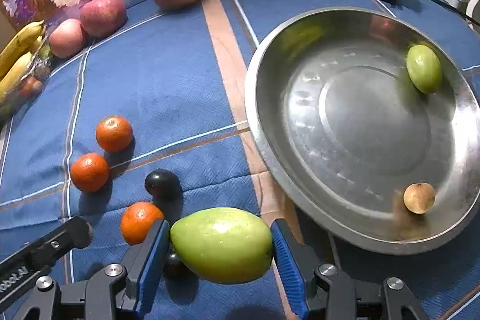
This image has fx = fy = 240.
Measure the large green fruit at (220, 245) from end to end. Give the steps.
Real span ≈ 4.7 cm
Endpoints: (172, 245), (272, 245)
Span in pixels = 272 - 172 = 100 px
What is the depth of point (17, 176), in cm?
27.0
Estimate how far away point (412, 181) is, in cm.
14.9
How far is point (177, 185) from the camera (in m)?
0.19
